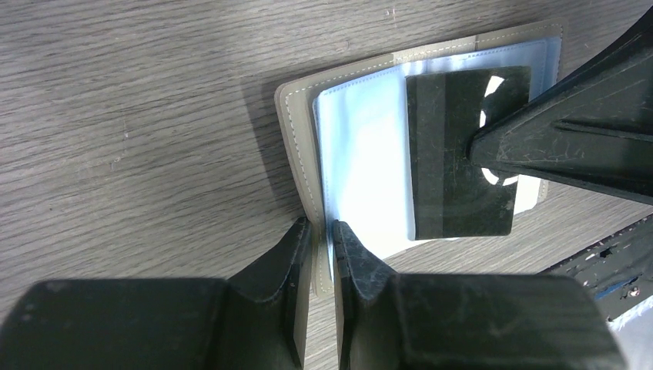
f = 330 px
Operator: The open card holder seen at column 296, row 139 — depth? In cm, please. A rough figure will do. Answer in a sentence.
Robot: The range from the camera to the open card holder seen at column 296, row 139 is 14cm.
Operator: how much deeper in the frame is the dark credit card seen at column 454, row 178 than the spot at pixel column 159, row 36
In cm, please. A rough figure will do. Answer in a sentence.
Robot: Seen from the camera, the dark credit card seen at column 454, row 178 lies further off than the spot at pixel column 159, row 36 by about 6cm.
Operator: Estimate the camera's range to the spot at pixel column 215, row 204. In cm, please. A rough figure will do. Answer in a sentence.
Robot: The depth at the spot at pixel column 215, row 204 is 14cm.
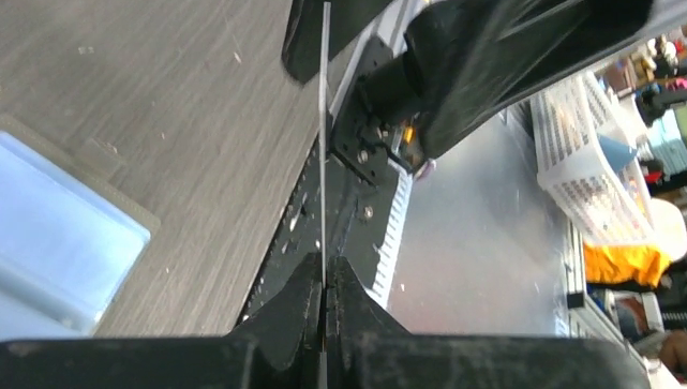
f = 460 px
Operator: The spot at pixel column 56, row 103 — depth? In cm, please. A rough figure will do. Answer in a sentence.
Robot: The range from the camera to the spot at pixel column 56, row 103 is 27cm.
Operator: how much deeper in the frame is the spot at pixel column 238, row 188 than the spot at pixel column 168, row 223
In cm, please. A rough figure will do. Answer in a sentence.
Robot: Seen from the camera, the spot at pixel column 238, row 188 lies further off than the spot at pixel column 168, row 223 by about 5cm.
Operator: Estimate the camera's range to the spot at pixel column 49, row 59. In cm, please. A rough figure will do. Answer in a sentence.
Robot: The depth at the spot at pixel column 49, row 59 is 28cm.
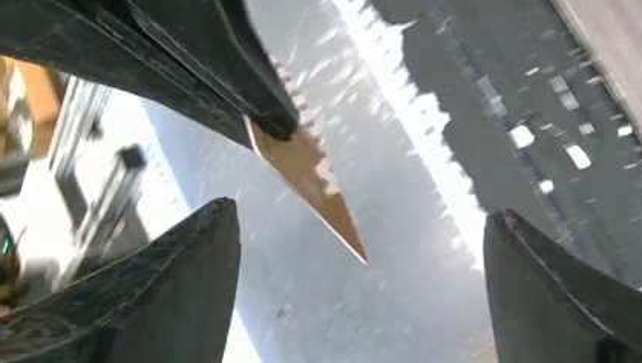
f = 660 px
Operator: The spot at pixel column 595, row 340 — depth? In cm, please. A rough figure will do. Answer in a sentence.
Robot: The range from the camera to the spot at pixel column 595, row 340 is 7cm.
Operator: how much deeper in the frame is the spot at pixel column 334, row 75 than the spot at pixel column 143, row 42
In cm, please. A rough figure will do. Answer in a sentence.
Robot: Seen from the camera, the spot at pixel column 334, row 75 lies further off than the spot at pixel column 143, row 42 by about 33cm.
Operator: Estimate the camera's range to the spot at pixel column 370, row 316. In cm, please. A rough figure will do. Answer in a sentence.
Robot: The depth at the spot at pixel column 370, row 316 is 50cm.
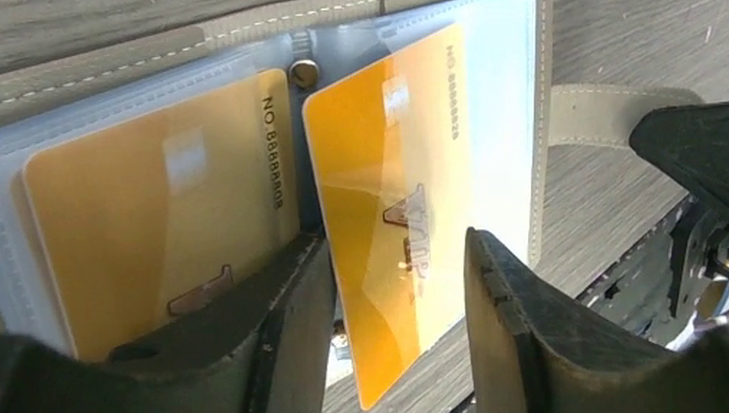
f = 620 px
Operator: The spot at pixel column 201, row 165 — depth? In cm, please. A rough figure will do. Answer in a sentence.
Robot: The range from the camera to the spot at pixel column 201, row 165 is 12cm.
Operator: how much deeper in the frame is the orange card seen at column 388, row 162 than the spot at pixel column 112, row 151
In cm, please. A rough figure will do. Answer in a sentence.
Robot: Seen from the camera, the orange card seen at column 388, row 162 lies further off than the spot at pixel column 112, row 151 by about 4cm.
Operator: Estimate the camera's range to the spot at pixel column 557, row 270. In cm, please. A rough figure will do. Answer in a sentence.
Robot: The depth at the spot at pixel column 557, row 270 is 26cm.
